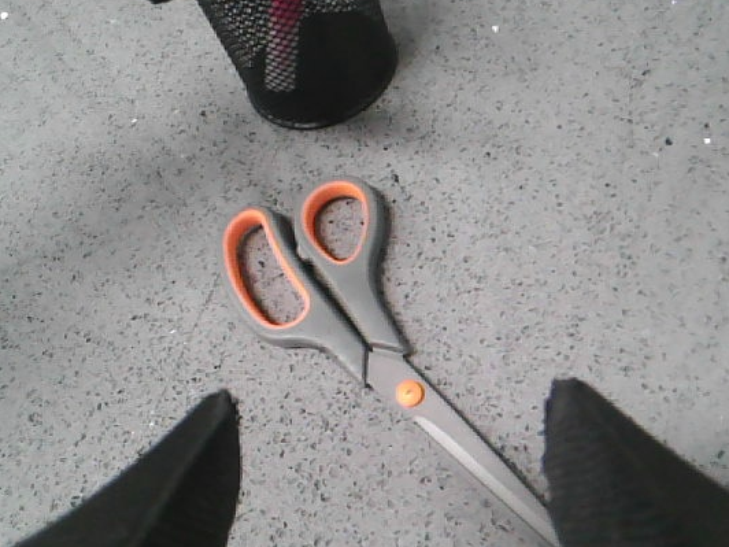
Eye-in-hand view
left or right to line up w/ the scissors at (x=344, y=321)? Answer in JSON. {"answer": "left"}
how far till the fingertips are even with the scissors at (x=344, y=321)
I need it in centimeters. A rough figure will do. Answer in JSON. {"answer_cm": 14}
